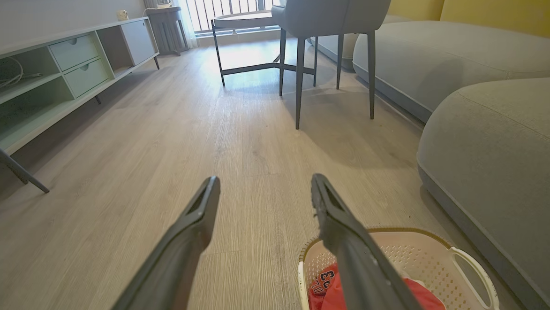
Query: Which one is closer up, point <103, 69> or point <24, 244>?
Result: Point <24, 244>
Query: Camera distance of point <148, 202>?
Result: 81.1 centimeters
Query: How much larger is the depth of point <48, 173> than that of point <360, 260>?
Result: 96.0 centimeters
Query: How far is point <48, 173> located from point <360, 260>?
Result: 146.0 centimeters
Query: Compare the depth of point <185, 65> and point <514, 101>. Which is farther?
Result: Point <185, 65>
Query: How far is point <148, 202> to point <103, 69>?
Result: 128.1 centimeters
